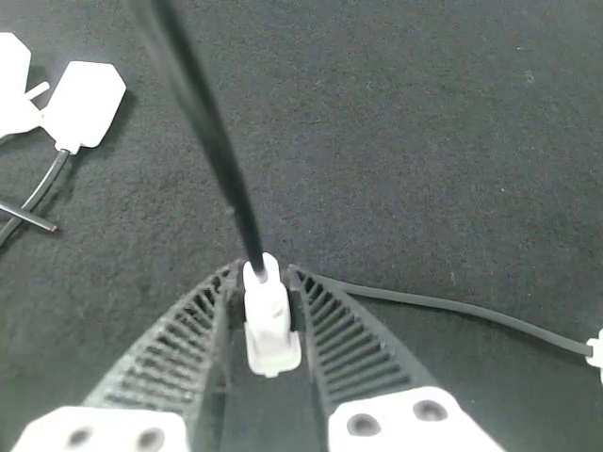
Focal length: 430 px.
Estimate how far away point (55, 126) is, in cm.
24.1
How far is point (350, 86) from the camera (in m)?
0.265
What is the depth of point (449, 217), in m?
0.225
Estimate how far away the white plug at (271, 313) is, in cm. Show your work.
Actual size ≈ 1.2 cm
Edge pixels: (245, 317), (289, 312)
Size in the image = √((289 − 245)² + (317 − 312)²) = 44 px
Depth = focal length × actual size ÷ size in the image = 430 × 1.2 ÷ 44 = 11.7 cm
